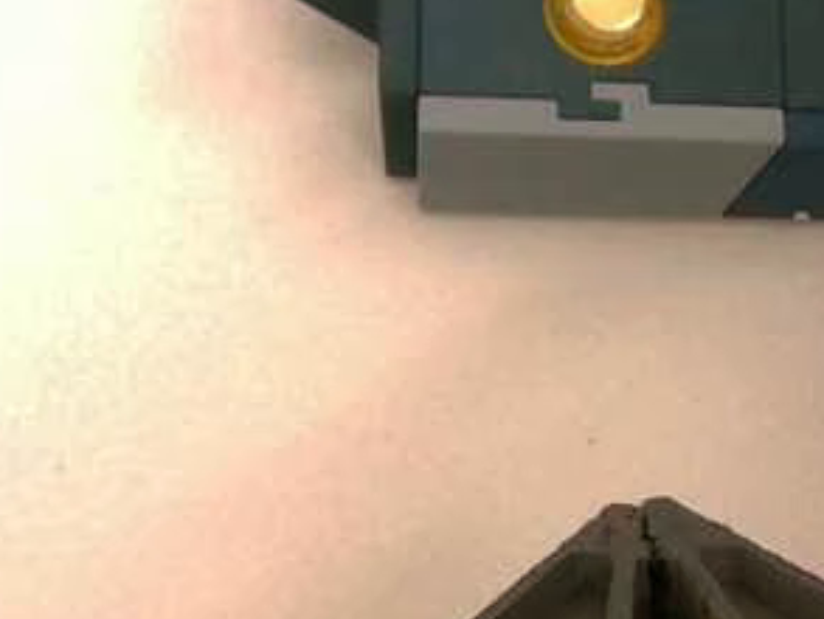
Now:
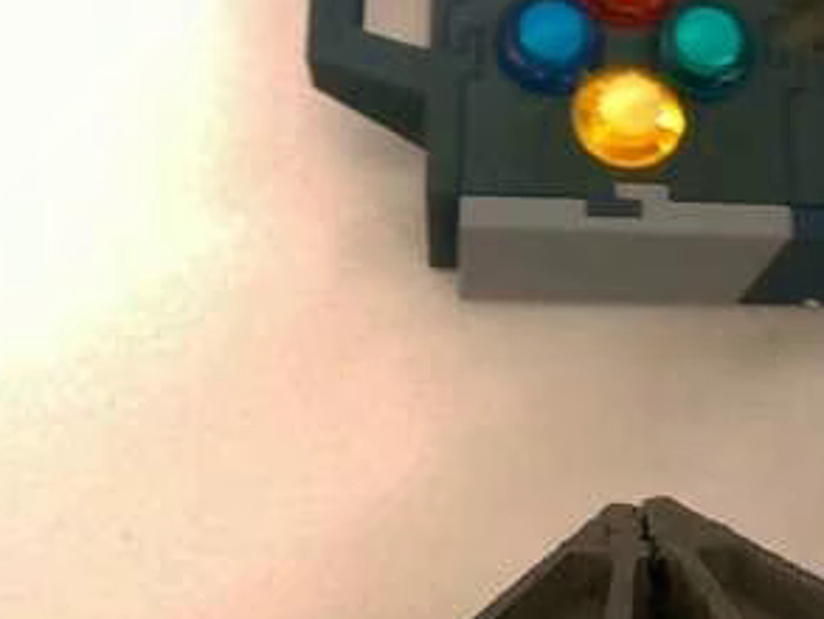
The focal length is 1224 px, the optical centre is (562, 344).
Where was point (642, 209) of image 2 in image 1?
[621, 112]
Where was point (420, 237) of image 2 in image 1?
[375, 142]
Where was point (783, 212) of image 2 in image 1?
[775, 116]
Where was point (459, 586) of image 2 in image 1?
[420, 521]
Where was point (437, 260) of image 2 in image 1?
[393, 167]
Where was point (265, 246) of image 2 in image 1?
[206, 152]
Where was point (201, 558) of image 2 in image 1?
[140, 492]
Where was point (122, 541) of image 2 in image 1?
[54, 475]
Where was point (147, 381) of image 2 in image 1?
[78, 300]
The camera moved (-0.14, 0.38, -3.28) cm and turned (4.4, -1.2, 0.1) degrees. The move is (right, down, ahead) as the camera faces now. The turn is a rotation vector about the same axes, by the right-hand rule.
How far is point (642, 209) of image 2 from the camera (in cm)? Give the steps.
In image 1: (621, 112)
Lens distortion: small
Corrected for the turn = (621, 112) rotated by (-4.4, 1.2, -0.1) degrees = (646, 208)
Shift in x = 646 - 642 = 4 px, too small to triangulate
Depth ≈ 36.2 cm
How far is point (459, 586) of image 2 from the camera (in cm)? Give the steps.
In image 1: (420, 521)
Lens distortion: small
Corrected for the turn = (420, 521) rotated by (-4.4, 1.2, -0.1) degrees = (444, 618)
Shift in y = 618 - 586 = 32 px
Pixels from centre = 618 - 344 = 274 px
Depth = (focal length · move down - pixels from centre · move ahead) / shift = (1224 · 0.38 - 274 · (-3.28)) / 32 = (465.12 - (-898.72)) / 32 = 1363.84 / 32 = 42.6 cm
